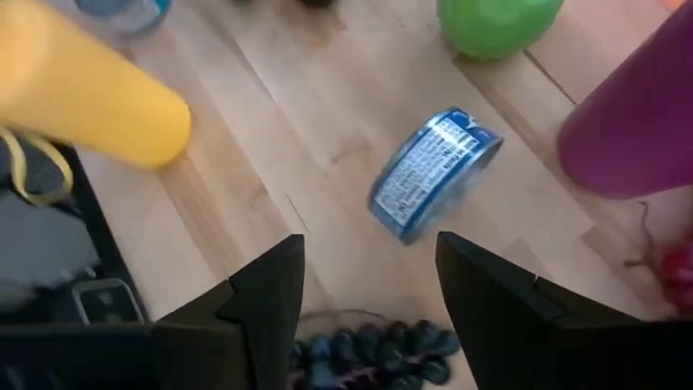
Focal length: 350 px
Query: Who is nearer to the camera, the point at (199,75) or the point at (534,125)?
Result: The point at (534,125)
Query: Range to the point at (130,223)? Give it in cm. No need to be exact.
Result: 31cm
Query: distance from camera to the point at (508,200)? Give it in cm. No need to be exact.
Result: 25cm
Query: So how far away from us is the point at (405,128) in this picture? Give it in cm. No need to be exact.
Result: 27cm
